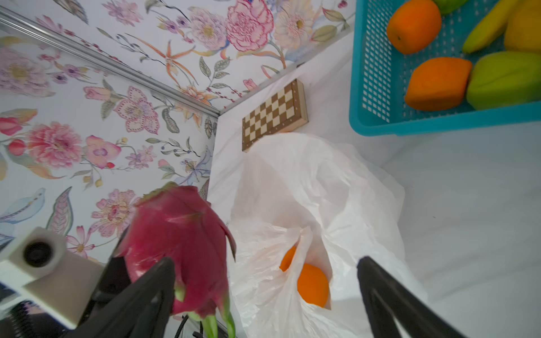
Q: To check whether a tray fits between them, you run a ruler from the dragon fruit at (177, 229) toward the orange at (438, 81). Which way in the picture does it point, left or right?
A: right
Q: In normalised coordinates running from -1 at the right edge to +1 at the left edge, is the dragon fruit at (177, 229)'s horizontal coordinate positive or negative?
A: positive
Q: Is 'go left' good advice for getting the gripper to the orange at (438, 81), judging by the camera view?
A: no
